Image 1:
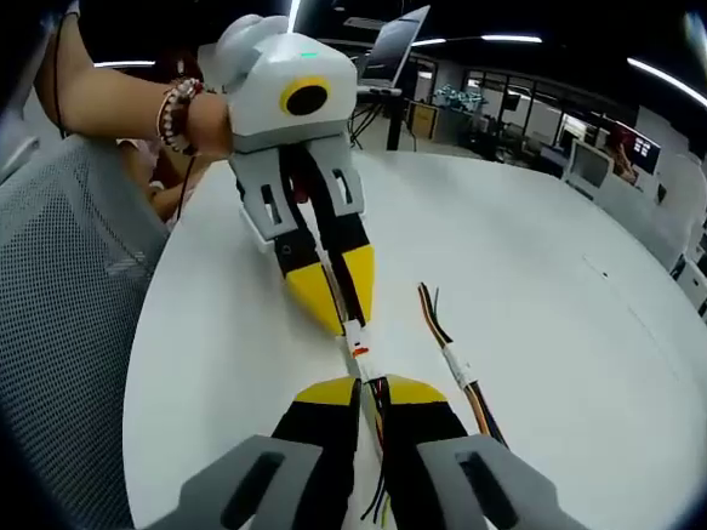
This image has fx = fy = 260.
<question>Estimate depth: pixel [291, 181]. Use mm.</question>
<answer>About 180 mm</answer>
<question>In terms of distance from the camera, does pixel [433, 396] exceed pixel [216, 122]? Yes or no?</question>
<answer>No</answer>
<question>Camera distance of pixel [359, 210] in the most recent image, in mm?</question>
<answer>About 166 mm</answer>
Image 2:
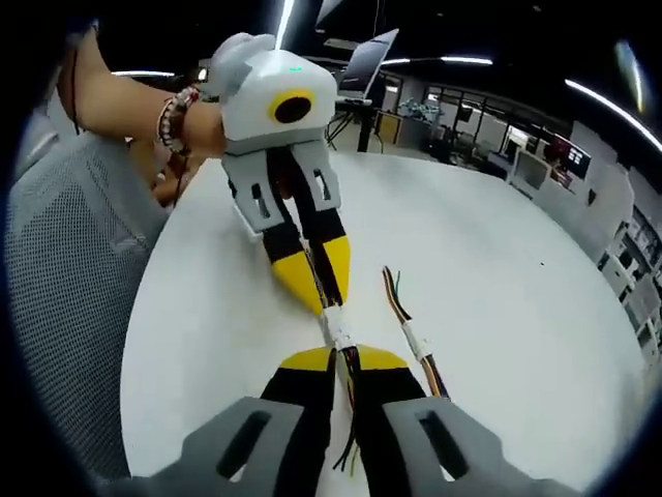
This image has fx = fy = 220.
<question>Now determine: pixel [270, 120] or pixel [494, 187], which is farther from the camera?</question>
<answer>Pixel [494, 187]</answer>
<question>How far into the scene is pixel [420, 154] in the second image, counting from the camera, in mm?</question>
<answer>About 4218 mm</answer>
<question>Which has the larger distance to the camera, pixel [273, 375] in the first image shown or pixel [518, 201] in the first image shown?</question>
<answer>Pixel [518, 201] in the first image shown</answer>
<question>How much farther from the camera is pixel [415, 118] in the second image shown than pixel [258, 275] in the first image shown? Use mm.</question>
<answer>4148 mm</answer>
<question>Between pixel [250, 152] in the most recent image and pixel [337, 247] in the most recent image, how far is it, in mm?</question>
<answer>About 96 mm</answer>
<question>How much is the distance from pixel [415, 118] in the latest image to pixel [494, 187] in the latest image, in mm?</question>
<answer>About 4962 mm</answer>
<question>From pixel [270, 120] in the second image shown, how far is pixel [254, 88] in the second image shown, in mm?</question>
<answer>About 25 mm</answer>
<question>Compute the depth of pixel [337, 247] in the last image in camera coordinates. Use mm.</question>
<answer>About 159 mm</answer>
